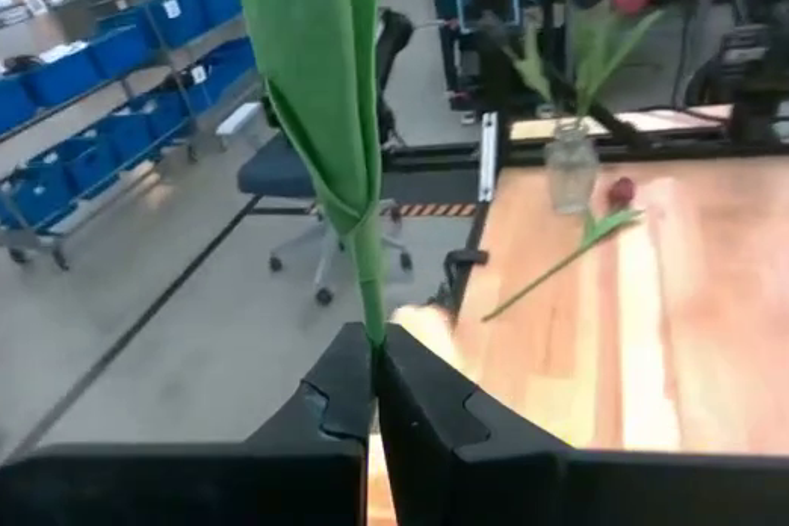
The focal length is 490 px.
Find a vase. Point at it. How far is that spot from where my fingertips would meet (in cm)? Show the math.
Where the fingertips would meet: pixel (379, 339), depth ≈ 10.9 cm
Vase: pixel (569, 150), depth ≈ 70.0 cm
Forward = object depth - fingertip depth = 70.0 - 10.9 = 59.1 cm
Right of the fingertips ≈ 33.1 cm
Down from the fingertips ≈ -17.1 cm
Total distance = √(forward² + right² + down²) = √(59.1² + 33.1² + (-17.1)²) = 69.9 cm
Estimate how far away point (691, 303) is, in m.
0.56
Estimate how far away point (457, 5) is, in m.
2.62
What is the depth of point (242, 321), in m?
2.09
